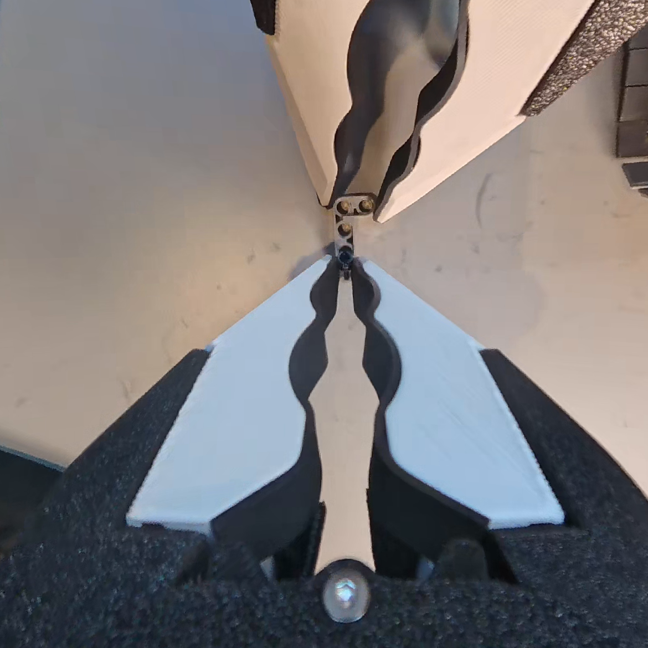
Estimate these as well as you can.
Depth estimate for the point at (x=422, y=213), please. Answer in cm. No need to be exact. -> 17 cm
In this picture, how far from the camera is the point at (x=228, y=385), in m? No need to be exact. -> 0.09 m
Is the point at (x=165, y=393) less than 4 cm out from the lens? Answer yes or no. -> no
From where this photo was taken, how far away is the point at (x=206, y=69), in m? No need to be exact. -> 0.16 m
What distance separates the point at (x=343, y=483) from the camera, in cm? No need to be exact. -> 19 cm
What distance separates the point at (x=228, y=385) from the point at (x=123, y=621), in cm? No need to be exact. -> 4 cm
